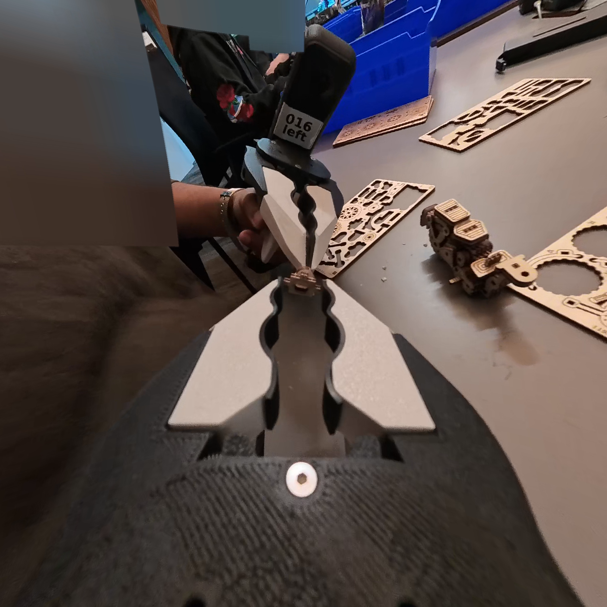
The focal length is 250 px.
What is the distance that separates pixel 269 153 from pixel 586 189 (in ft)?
0.871

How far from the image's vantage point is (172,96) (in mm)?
1181

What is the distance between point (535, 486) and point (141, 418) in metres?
0.169

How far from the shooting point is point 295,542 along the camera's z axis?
1.66 inches

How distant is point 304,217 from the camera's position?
8.28 inches

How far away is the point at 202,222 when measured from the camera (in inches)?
13.67

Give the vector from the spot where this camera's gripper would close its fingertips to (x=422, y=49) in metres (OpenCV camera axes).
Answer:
(0.191, -0.393, 0.256)

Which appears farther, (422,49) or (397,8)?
(397,8)

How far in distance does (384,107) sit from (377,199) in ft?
0.995

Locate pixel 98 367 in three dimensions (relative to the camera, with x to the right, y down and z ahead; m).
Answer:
(-0.155, 0.048, 0.192)

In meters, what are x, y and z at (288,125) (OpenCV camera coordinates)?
(-0.014, -0.162, 0.232)

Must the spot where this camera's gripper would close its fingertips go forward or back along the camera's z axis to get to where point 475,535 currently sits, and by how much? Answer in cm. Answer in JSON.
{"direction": "back", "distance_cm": 11.0}

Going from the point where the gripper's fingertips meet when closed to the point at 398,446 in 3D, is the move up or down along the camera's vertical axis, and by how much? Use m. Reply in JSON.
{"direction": "down", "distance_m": 0.048}

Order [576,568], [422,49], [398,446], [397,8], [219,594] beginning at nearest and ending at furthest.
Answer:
[219,594]
[398,446]
[576,568]
[422,49]
[397,8]

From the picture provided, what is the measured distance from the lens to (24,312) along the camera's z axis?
0.528 ft

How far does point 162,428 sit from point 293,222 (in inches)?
5.44

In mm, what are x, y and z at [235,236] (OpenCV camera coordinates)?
(-84, -83, 312)

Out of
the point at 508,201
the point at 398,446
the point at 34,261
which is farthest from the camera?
the point at 508,201

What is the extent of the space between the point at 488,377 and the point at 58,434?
0.868 ft

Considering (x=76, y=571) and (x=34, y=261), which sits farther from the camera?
(x=34, y=261)

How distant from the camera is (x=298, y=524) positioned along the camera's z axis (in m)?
0.044

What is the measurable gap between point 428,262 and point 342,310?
0.529 ft

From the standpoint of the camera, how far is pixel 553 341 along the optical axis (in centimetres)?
15.3

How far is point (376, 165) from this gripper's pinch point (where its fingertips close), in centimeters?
32.1

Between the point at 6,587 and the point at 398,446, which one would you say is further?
the point at 6,587

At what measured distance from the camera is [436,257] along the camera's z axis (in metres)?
0.228

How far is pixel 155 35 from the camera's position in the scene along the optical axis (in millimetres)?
3390
